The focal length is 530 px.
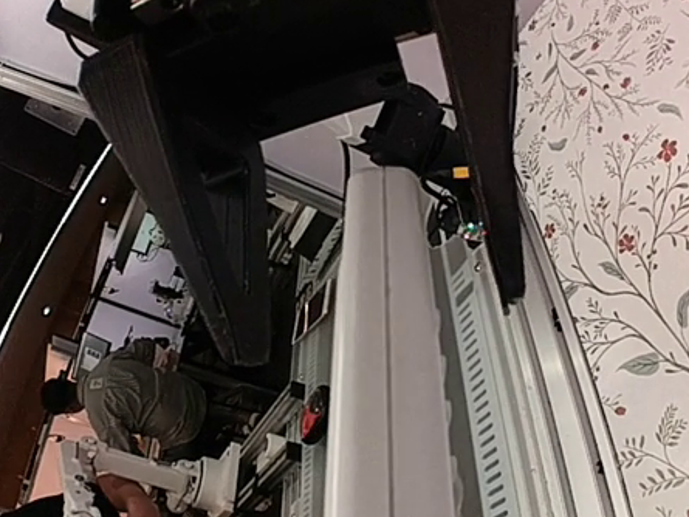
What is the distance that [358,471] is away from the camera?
0.062 meters

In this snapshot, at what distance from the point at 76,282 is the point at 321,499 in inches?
196.33

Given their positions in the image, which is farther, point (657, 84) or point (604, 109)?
point (604, 109)

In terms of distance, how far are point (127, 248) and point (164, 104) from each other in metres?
0.984

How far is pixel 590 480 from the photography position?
0.290 meters

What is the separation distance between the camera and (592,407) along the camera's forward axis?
316 millimetres

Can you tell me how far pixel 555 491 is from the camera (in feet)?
1.029

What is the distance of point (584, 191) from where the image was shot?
40.3 centimetres

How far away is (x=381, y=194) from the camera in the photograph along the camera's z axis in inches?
4.06

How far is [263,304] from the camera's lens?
12.7 cm

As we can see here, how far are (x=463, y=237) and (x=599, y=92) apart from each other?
206 mm

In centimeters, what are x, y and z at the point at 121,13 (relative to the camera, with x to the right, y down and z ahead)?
(-5.9, -6.4, 12.0)

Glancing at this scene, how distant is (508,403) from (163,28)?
366 millimetres

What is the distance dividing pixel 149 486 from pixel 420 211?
96.4 centimetres

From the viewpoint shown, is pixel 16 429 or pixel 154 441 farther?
pixel 16 429

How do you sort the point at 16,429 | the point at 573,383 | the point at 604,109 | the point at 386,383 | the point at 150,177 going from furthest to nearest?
1. the point at 16,429
2. the point at 604,109
3. the point at 573,383
4. the point at 150,177
5. the point at 386,383

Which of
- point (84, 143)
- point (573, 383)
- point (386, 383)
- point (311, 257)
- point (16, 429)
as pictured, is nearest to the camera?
point (386, 383)

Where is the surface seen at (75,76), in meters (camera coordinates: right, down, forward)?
(-0.415, -0.282, 0.712)

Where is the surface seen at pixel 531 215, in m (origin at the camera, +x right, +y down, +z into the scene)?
(0.170, -0.040, 0.461)

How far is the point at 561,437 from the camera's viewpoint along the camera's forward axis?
1.084 ft

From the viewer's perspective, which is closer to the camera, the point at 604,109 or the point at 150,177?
the point at 150,177

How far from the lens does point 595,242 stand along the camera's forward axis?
1.217ft
